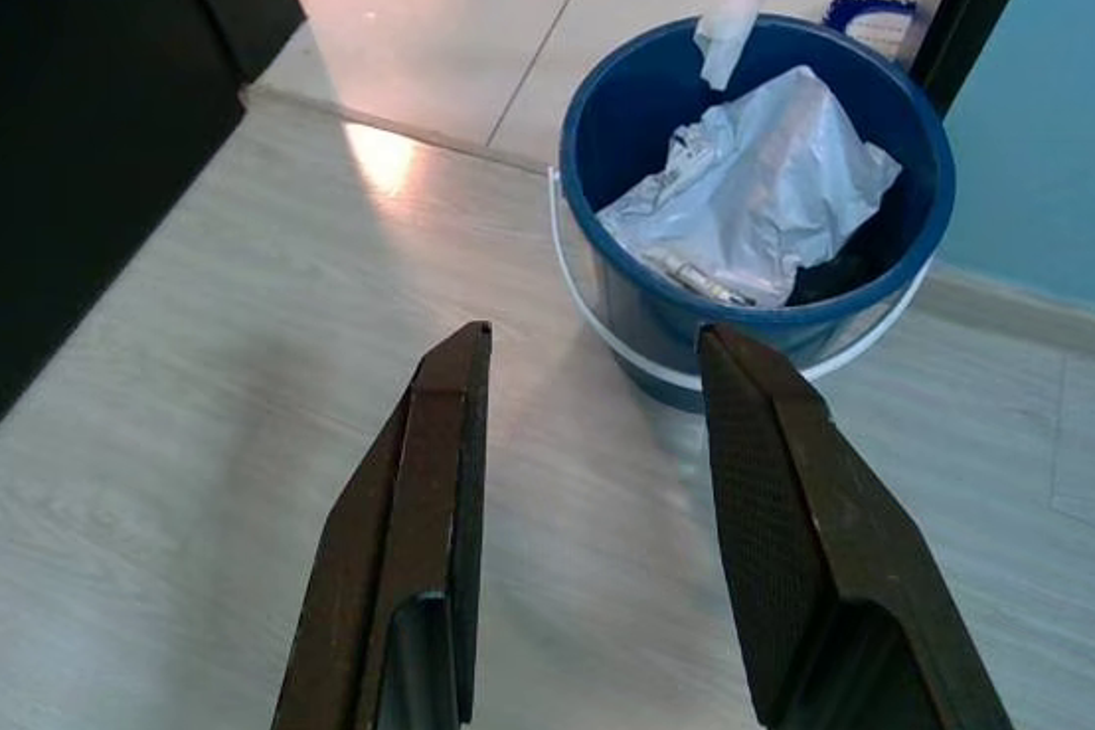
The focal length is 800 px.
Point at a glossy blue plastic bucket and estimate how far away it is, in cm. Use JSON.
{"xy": [645, 90], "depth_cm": 68.7}
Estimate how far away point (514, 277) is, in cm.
88.8
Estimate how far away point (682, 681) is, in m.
0.670
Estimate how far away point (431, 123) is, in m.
1.017
